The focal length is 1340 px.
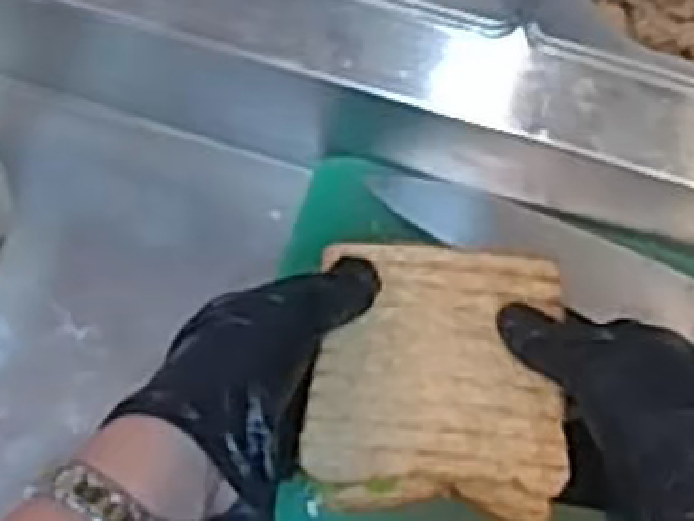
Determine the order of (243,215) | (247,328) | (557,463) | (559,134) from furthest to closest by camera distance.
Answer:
(243,215)
(559,134)
(557,463)
(247,328)

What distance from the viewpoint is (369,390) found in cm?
54.1

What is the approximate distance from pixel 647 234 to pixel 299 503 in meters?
0.20

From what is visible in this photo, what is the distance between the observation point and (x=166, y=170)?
0.68 metres

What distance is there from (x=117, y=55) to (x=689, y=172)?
0.972 ft

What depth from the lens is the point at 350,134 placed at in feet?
2.13

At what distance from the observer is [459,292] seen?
0.57 meters

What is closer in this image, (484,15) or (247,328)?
(247,328)

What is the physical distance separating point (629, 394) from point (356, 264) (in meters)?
0.12

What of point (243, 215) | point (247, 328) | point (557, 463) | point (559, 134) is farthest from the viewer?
point (243, 215)

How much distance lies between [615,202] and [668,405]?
161mm

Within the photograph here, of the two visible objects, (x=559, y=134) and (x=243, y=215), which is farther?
(x=243, y=215)

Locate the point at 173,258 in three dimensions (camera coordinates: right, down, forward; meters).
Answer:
(-0.087, -0.001, 0.670)

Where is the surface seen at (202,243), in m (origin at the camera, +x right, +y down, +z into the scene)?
(-0.073, -0.009, 0.673)

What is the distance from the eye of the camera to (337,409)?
0.54 meters

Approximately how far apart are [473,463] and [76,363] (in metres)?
0.21

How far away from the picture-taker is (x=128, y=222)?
675 millimetres

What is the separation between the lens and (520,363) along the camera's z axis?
0.55 meters

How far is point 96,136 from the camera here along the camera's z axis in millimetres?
685

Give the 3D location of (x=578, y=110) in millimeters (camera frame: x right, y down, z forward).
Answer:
(101, -66, 601)

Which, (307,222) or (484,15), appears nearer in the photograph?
(484,15)

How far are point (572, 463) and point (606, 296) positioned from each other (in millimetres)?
109

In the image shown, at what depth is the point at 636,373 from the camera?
19.57 inches
